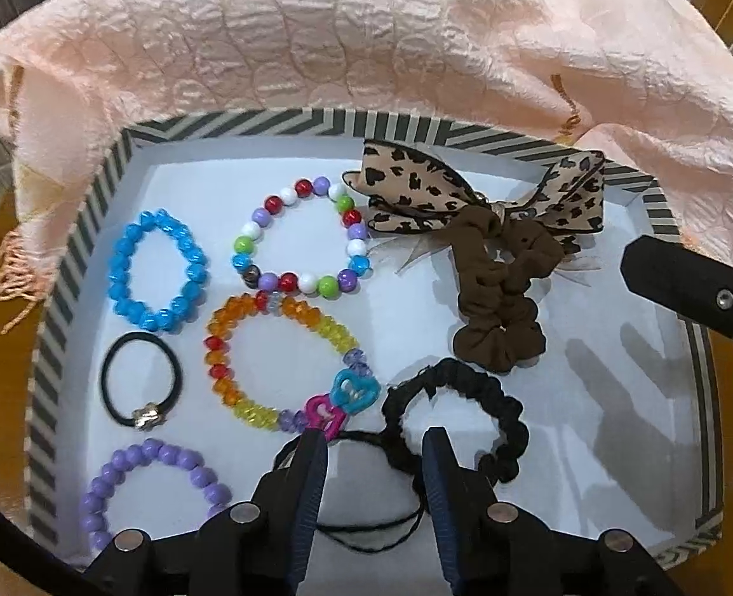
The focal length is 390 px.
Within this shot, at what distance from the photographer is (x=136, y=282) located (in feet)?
0.577

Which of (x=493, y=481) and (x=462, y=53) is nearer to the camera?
(x=493, y=481)

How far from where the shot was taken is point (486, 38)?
0.644 ft

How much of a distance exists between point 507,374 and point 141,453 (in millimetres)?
171

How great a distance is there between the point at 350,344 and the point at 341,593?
0.357 ft

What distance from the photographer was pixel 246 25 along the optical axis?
0.523 feet

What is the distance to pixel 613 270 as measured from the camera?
0.203m

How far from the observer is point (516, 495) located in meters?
0.150

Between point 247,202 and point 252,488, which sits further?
point 247,202

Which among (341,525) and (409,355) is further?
(409,355)

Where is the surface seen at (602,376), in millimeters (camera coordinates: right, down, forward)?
(125, 39, 176)

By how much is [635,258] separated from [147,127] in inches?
9.32

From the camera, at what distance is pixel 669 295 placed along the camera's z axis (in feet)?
0.293

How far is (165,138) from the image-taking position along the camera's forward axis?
190mm

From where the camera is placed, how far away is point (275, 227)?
0.636 ft

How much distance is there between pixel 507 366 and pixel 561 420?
0.043 m

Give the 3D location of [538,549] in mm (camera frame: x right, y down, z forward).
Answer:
(34, 48, 59)

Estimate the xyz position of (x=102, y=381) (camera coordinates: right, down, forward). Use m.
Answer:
(-0.127, 0.036, 0.153)

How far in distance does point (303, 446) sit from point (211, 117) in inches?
6.81

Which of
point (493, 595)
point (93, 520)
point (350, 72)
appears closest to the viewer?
point (493, 595)

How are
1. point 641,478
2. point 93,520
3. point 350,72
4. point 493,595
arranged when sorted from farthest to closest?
point 350,72, point 641,478, point 93,520, point 493,595

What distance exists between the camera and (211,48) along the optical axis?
17.0 cm

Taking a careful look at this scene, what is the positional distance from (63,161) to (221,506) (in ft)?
0.648
